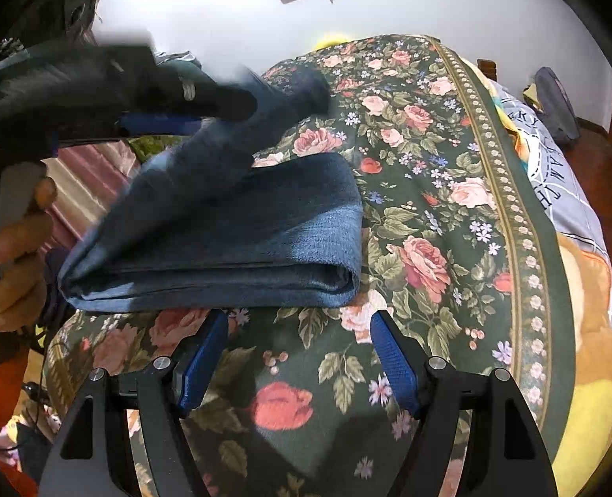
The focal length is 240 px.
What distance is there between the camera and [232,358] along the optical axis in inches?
4.58

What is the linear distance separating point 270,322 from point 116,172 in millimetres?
1900

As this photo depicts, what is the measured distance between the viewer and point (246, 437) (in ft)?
0.272

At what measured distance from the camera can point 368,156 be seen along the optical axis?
0.956ft

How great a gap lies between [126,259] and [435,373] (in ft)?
0.594

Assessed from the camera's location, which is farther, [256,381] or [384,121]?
[384,121]

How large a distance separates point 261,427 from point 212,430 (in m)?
0.024

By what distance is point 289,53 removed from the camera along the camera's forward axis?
3.720 ft

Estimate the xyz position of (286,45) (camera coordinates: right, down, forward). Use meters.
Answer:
(-0.102, -1.218, 1.086)

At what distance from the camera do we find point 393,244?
0.589 feet

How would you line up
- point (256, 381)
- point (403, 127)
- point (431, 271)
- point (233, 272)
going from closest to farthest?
point (256, 381), point (233, 272), point (431, 271), point (403, 127)

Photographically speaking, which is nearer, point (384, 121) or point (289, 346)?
point (289, 346)

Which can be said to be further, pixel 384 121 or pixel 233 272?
pixel 384 121

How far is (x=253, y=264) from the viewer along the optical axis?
130 millimetres

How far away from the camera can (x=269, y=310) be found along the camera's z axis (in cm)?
14.0

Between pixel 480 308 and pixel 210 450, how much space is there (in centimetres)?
20.7

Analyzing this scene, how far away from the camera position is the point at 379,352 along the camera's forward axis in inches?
3.91

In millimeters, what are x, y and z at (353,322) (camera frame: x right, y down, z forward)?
(27, 41, 129)

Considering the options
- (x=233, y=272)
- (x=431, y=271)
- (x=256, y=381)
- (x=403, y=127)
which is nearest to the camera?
(x=256, y=381)

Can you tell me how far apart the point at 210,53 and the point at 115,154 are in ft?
3.347

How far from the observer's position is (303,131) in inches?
12.43

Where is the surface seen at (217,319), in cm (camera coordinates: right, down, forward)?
(-4.0, 3.2, 10.2)

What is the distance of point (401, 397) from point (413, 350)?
1.8cm
